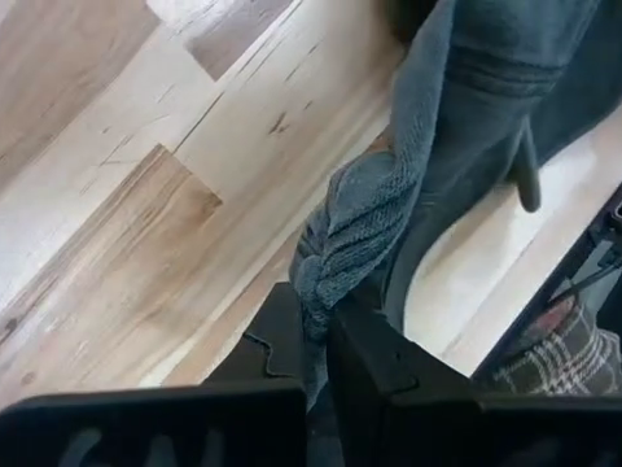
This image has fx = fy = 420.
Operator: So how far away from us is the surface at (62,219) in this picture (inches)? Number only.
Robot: 7.2
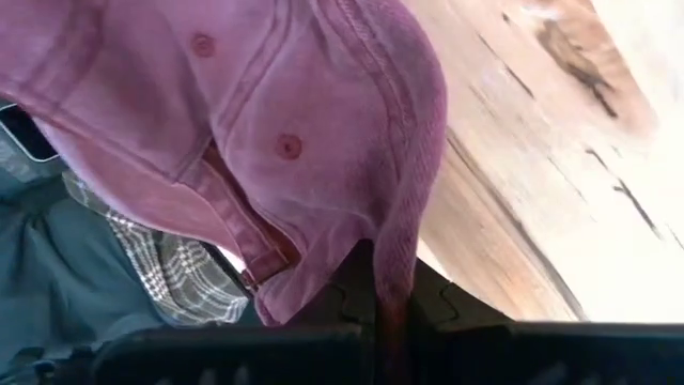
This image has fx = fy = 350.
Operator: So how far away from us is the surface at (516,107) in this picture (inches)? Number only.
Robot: 4.1
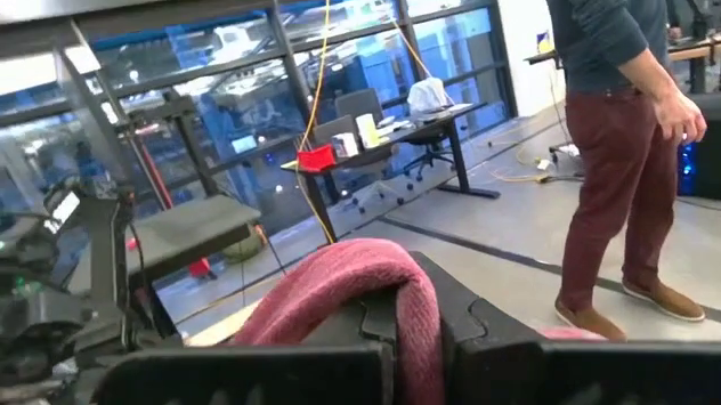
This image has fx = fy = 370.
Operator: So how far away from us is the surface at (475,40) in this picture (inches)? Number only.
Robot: 188.7
